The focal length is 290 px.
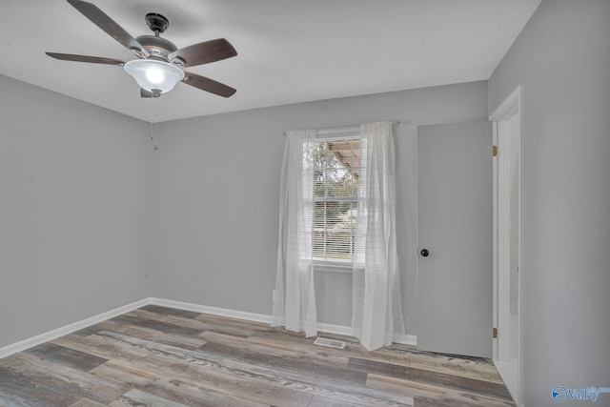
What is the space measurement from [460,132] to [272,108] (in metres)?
2.10

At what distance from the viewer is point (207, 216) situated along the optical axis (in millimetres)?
3867

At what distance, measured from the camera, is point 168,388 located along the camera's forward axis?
226 cm

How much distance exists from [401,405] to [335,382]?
520mm

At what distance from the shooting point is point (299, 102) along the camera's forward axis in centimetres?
340

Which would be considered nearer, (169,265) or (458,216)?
(458,216)

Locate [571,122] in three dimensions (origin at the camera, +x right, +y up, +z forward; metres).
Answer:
(1.25, 0.38, 1.36)

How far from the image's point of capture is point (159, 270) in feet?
13.6

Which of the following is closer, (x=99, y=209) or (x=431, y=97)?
(x=431, y=97)

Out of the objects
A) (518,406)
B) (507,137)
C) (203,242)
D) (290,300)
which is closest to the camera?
(518,406)

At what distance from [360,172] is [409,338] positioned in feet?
5.82

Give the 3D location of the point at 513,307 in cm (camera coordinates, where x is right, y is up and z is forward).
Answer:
(191, -95, 266)

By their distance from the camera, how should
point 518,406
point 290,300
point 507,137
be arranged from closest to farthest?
point 518,406 → point 507,137 → point 290,300

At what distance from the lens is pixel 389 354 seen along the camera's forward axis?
2.78m

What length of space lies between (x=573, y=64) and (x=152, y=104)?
374cm

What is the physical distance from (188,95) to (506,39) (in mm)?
2925

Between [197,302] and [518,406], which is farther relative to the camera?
[197,302]

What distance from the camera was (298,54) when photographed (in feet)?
7.55

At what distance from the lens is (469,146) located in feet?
8.71

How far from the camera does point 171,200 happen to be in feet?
13.4

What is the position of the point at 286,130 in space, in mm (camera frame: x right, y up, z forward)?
(-223, 880, 3469)

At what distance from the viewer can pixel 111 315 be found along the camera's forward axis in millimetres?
3639

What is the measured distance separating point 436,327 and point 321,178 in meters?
1.89
